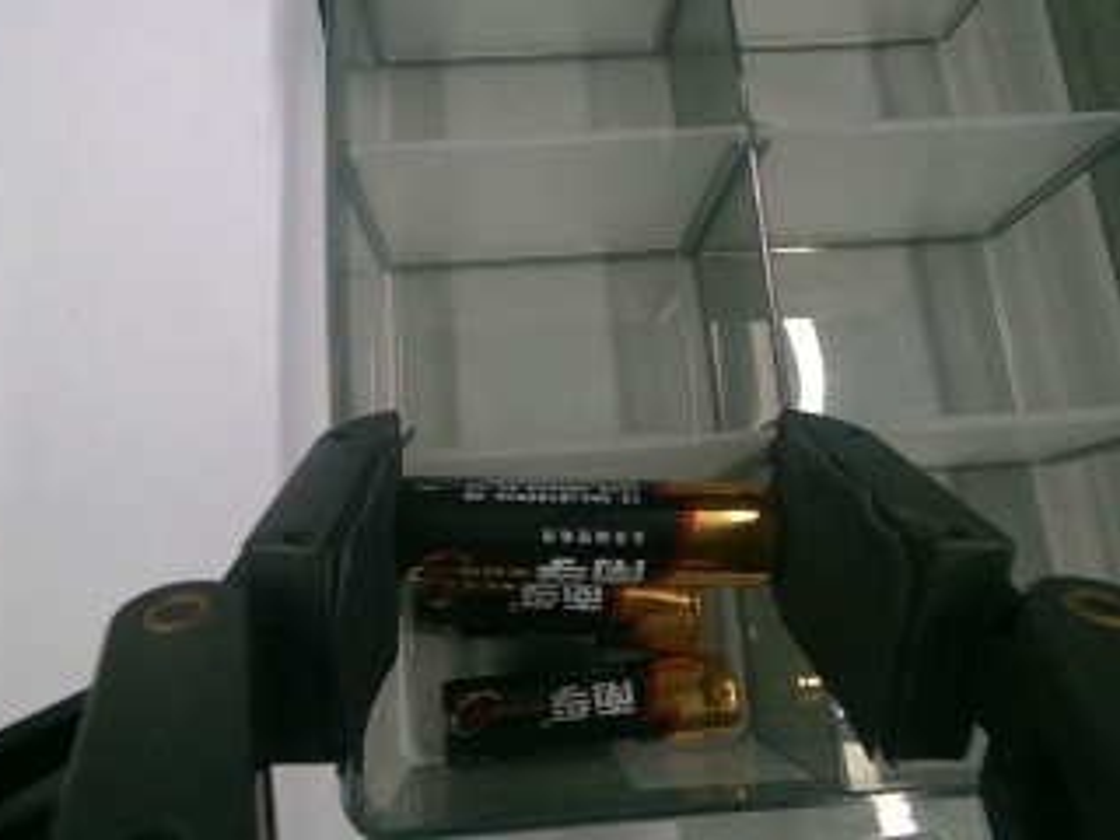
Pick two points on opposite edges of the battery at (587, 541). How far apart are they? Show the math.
Real size ≈ 1.1 cm
Edges: (587, 583), (588, 481)
Size in pixels = √((588 − 587)² + (583 − 481)²) = 102 px
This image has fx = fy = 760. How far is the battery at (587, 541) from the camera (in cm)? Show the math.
Distance = focal length × real size ÷ size in pixels = 760 × 1.1 ÷ 102 = 8.2 cm
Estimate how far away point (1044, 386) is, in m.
0.151
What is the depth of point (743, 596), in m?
0.139
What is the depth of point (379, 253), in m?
0.147
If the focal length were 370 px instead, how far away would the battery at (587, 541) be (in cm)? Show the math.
Distance = focal length × real size ÷ size in pixels = 370 × 1.1 ÷ 102 = 4.0 cm
